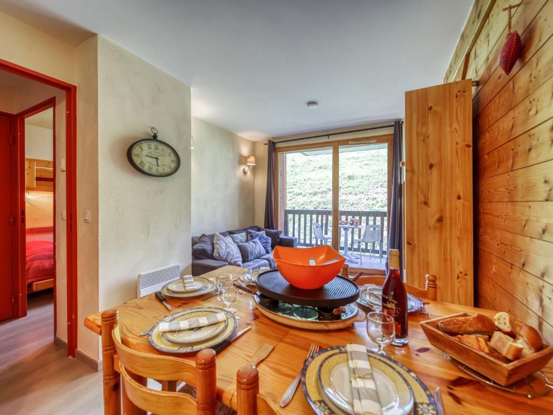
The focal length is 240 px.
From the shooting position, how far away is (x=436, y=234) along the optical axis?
162 cm

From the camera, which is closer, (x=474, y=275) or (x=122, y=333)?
(x=122, y=333)

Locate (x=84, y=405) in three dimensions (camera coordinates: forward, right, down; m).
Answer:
(1.55, -1.26, 1.30)

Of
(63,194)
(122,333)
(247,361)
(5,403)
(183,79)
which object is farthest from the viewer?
(183,79)

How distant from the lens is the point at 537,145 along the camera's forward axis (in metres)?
0.96

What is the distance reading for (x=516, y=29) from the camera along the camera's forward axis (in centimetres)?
110

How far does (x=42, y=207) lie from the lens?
4.17 meters

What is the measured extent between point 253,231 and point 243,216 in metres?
0.69

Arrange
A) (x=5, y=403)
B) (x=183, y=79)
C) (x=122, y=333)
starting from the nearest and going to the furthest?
(x=122, y=333) → (x=5, y=403) → (x=183, y=79)

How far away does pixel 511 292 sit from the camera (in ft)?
3.78

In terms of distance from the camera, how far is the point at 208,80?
99.0 inches

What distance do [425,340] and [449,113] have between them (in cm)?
146

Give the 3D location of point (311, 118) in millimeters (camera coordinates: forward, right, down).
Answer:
(3727, 556, -1405)

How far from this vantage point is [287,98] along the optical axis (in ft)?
9.84

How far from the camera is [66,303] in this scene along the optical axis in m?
2.05

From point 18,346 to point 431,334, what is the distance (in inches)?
128

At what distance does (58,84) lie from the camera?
1.83m

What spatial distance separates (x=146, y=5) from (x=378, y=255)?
17.6ft

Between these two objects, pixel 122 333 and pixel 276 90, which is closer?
pixel 122 333

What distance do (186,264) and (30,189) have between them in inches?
141

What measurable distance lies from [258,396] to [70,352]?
94.8 inches

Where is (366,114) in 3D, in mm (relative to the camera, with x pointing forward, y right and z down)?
(3611, 1369, -1410)
